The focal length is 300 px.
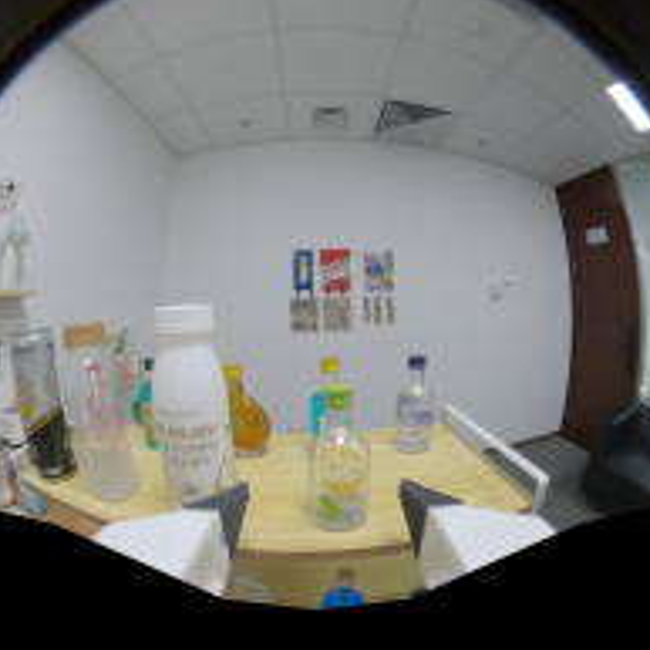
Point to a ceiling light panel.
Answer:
(628, 106)

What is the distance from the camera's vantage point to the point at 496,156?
1.885 meters

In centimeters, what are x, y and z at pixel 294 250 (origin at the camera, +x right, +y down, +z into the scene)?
(-20.4, -50.9, 196.3)

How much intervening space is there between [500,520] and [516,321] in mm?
2505

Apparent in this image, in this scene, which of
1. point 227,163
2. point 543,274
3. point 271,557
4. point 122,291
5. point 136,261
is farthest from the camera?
point 543,274

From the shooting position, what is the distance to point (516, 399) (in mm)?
2076

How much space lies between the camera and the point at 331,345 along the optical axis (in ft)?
6.520

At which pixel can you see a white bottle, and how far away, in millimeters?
[190, 409], 151 millimeters

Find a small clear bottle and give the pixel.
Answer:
(341, 459)

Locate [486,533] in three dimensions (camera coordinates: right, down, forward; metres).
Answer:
(0.050, 0.061, 0.061)

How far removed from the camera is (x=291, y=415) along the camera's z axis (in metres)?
1.989

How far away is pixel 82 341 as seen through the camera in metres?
0.154

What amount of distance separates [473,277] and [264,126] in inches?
74.82

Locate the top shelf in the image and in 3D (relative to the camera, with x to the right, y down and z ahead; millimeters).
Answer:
[277,513], at (-33, 135, 178)

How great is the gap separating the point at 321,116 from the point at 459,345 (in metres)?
1.924

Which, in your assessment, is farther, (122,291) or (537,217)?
(537,217)

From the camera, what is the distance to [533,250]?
2050mm

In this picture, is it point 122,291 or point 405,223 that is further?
point 405,223

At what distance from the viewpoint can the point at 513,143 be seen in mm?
1597

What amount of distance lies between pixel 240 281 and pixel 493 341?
1.946 metres

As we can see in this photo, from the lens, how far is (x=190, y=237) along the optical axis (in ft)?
6.310
